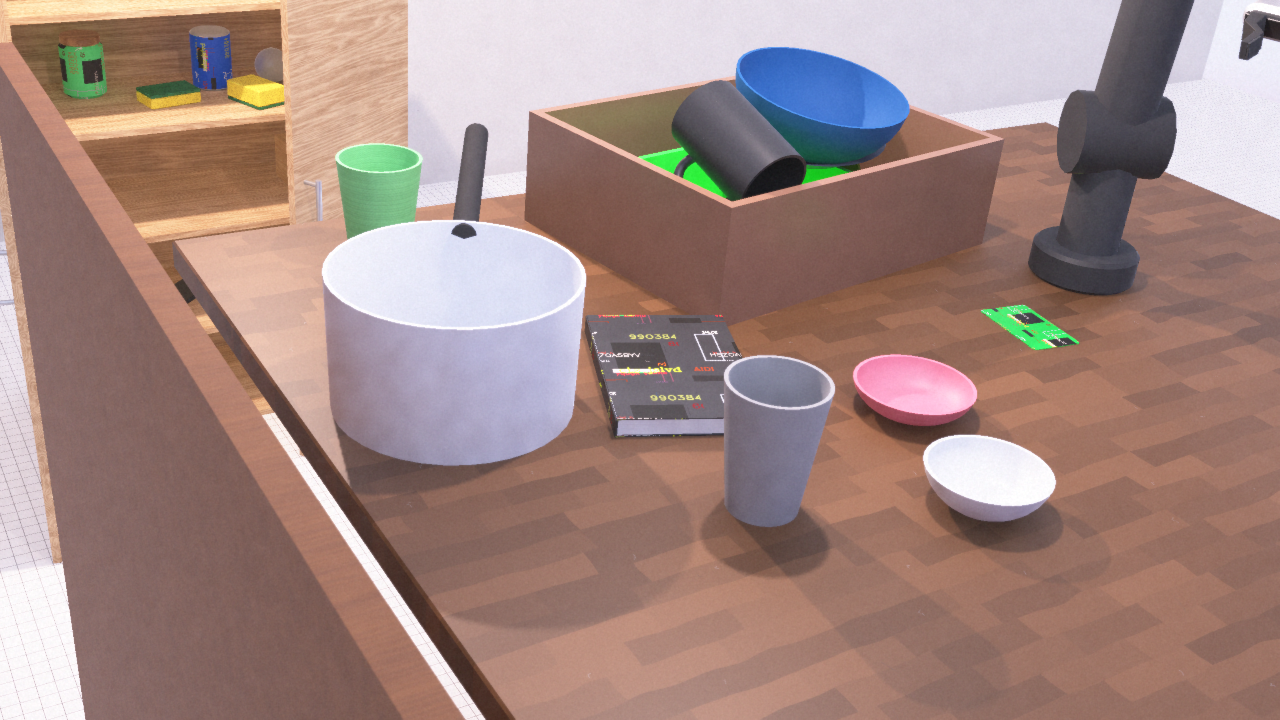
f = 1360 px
**Question:** Less than 20 inches from the camera: is that where the book at (662,372) is? Yes or no?
**Answer:** no

**Question:** Less than 20 inches from the camera: is that where the mug at (734,143) is? Yes or no?
**Answer:** no

**Question:** Less than 69 inches from the camera: is that where the bowl at (914,389) is? Yes or no?
**Answer:** yes

**Question:** Less than 100 inches from the camera: is that where the cup at (378,190) is? Yes or no?
**Answer:** yes

**Question:** Less than 23 inches from the camera: is that where point (719,283) is? Yes or no?
**Answer:** no

**Question:** Less than 8 inches from the camera: is that where point (394,636) is? Yes or no?
**Answer:** no

**Question:** Report the depth value at point (584,139). I need it in inches. Roughly is fine.
**Answer:** about 52 inches

**Question:** Need to know the nearer one: point (668,139) or point (759,485).
**Answer:** point (759,485)

